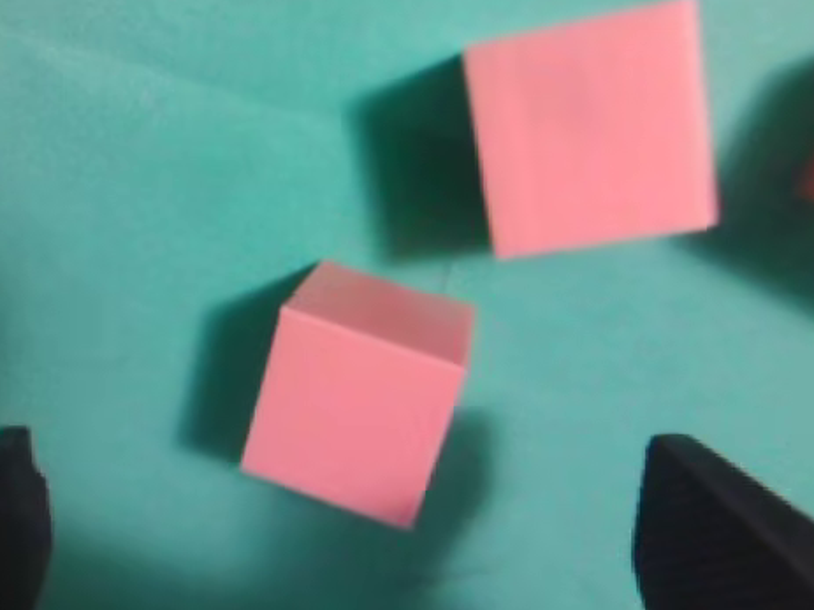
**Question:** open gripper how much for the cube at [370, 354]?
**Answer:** 2.9 cm

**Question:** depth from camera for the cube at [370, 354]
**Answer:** 12.9 cm

